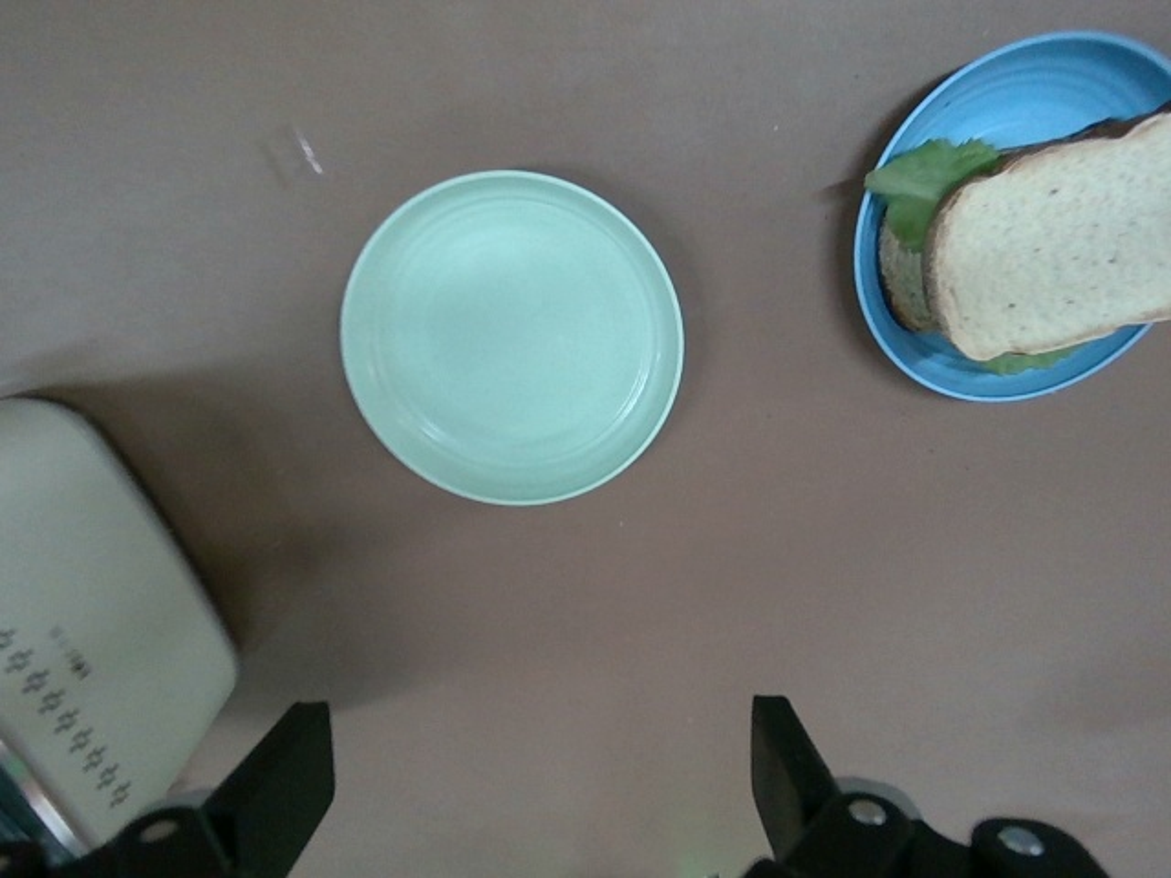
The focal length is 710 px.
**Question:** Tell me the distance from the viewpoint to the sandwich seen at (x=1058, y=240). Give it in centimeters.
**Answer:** 36.2 cm.

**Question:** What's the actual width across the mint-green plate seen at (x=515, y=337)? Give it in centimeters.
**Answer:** 19.9 cm.

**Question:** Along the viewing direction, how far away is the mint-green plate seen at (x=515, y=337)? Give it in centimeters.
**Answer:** 42.6 cm.

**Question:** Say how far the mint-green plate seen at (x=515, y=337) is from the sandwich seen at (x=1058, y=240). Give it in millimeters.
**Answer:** 296 mm.

